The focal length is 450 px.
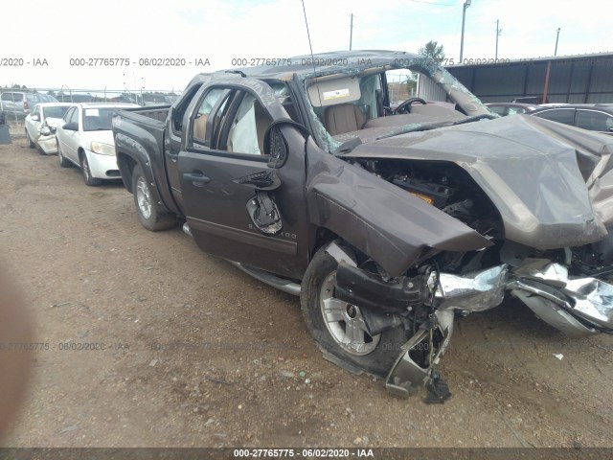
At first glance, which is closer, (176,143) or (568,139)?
(568,139)

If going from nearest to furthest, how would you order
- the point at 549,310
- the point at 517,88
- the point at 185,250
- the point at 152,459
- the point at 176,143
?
the point at 152,459
the point at 549,310
the point at 176,143
the point at 185,250
the point at 517,88

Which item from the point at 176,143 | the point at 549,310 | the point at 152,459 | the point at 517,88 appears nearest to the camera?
the point at 152,459

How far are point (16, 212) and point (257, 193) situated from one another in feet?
17.6

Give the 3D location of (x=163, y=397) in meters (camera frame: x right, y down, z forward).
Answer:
(-0.87, 1.02, 2.76)

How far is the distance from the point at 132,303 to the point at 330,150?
222cm

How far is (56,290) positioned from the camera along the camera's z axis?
4191 mm

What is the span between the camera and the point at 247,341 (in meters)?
3.32

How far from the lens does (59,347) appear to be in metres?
3.31

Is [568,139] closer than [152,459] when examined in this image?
No

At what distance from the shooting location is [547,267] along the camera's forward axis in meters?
2.63

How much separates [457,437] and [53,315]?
3.23 metres

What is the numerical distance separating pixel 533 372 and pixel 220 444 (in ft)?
6.56

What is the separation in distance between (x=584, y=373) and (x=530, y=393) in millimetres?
480

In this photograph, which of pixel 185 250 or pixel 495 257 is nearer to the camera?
pixel 495 257

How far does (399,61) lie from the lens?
4.05m

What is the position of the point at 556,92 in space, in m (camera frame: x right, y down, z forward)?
(12.78, -7.01, 23.05)

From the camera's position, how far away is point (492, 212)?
8.94 ft

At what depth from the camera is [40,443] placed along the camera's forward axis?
95.7 inches

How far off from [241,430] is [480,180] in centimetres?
190

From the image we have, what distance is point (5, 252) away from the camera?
516cm

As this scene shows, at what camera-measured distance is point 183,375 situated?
9.70 feet

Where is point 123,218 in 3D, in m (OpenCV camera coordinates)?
(-2.62, -0.16, 6.44)
